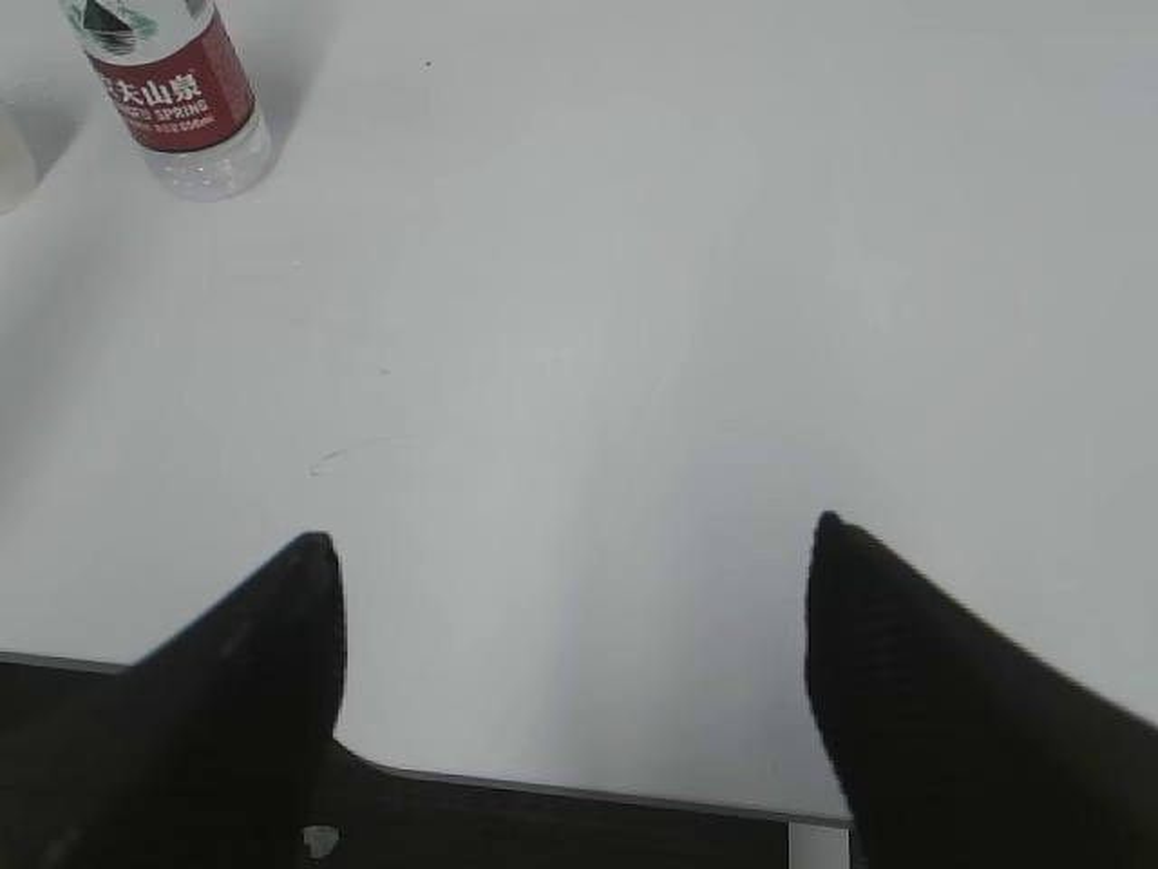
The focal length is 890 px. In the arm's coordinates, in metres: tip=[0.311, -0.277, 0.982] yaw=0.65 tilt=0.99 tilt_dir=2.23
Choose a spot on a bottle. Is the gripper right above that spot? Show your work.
Bottle: pixel (170, 100)
Where the gripper would land: (583, 810)
Offset right in the picture ≈ -0.179 m
Offset up in the picture ≈ 0.292 m
Picture right, in the arm's axes = (cos(yaw), sin(yaw)) = (cos(0.65), sin(0.65)) = (0.796, 0.605)
Picture up, in the arm's axes = (-sin(yaw), cos(yaw)) = (-0.605, 0.796)
Move = offset right · picture right + offset up · picture up = -0.179 · (0.796, 0.605) + 0.292 · (-0.605, 0.796) = (-0.319, 0.124) m
Goal = tip + move = (0.311, -0.277) + (-0.319, 0.124) = (-0.008, -0.153) m
Length of the move = √((-0.319)² + 0.124²) = 0.342 m
Lined up (within 0.02 m)? 0.342 ≥ 0.02, so no
